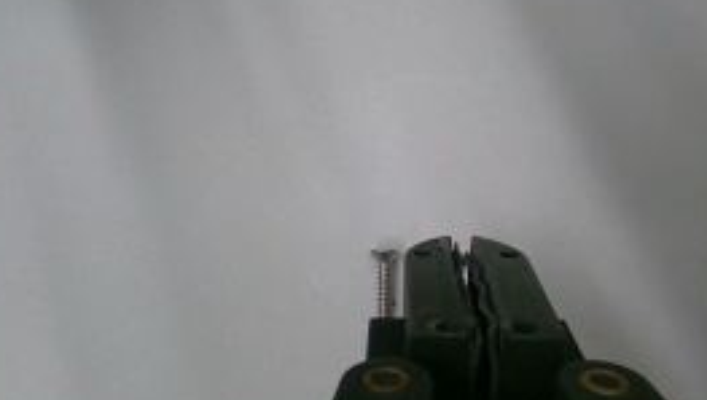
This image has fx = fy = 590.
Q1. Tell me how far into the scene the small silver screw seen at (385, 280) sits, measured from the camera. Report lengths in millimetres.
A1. approximately 135 millimetres

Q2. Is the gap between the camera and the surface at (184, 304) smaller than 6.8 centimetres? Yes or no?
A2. no

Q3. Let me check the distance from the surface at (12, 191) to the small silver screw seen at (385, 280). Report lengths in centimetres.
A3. approximately 11.0 centimetres

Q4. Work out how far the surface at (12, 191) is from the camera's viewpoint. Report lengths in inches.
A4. approximately 6.7 inches

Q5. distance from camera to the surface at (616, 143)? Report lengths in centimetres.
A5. approximately 13.2 centimetres

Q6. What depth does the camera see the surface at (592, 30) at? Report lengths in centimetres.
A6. approximately 14.2 centimetres

